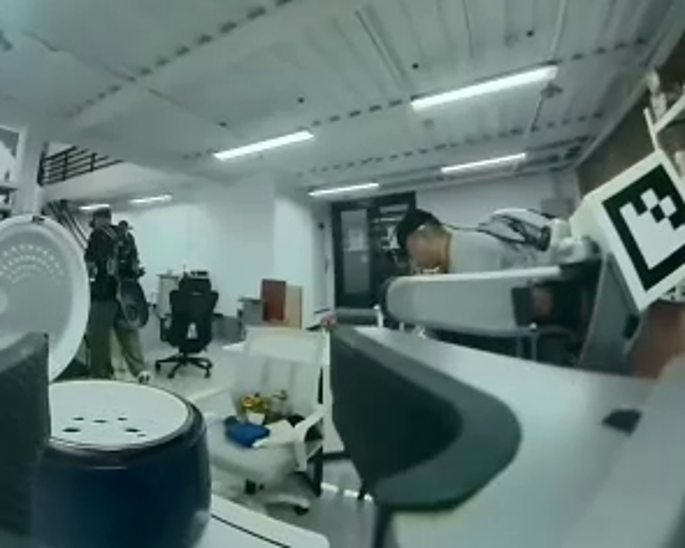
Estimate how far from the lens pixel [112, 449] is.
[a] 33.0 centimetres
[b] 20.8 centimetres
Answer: a
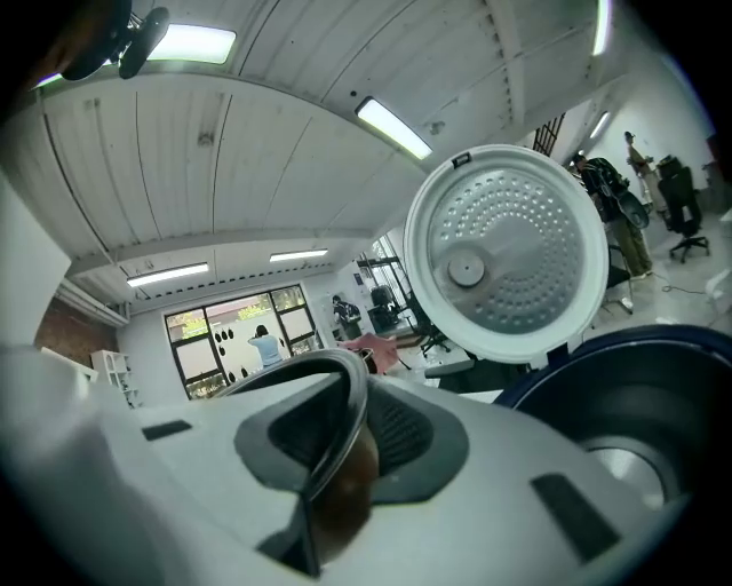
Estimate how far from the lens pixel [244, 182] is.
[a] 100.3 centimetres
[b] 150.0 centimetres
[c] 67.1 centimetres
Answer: b
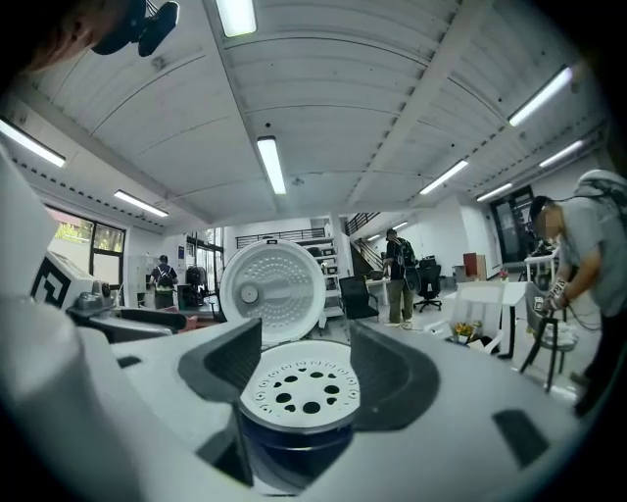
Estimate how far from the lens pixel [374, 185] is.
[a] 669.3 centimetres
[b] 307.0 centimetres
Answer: b
